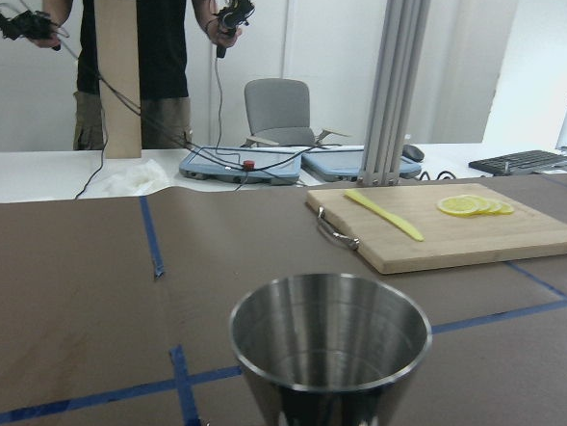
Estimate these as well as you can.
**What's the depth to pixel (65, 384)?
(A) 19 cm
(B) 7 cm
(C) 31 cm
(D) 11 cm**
C

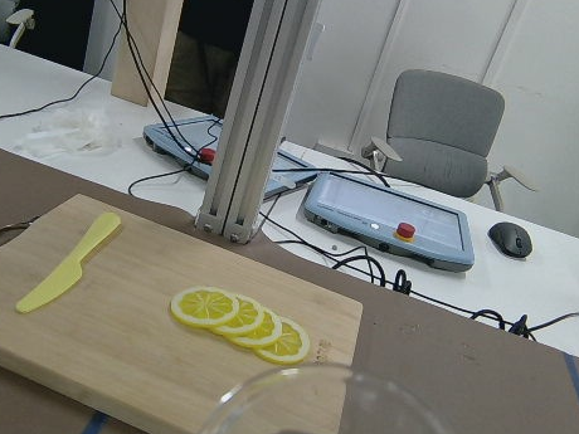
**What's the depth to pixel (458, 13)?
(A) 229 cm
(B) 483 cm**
A

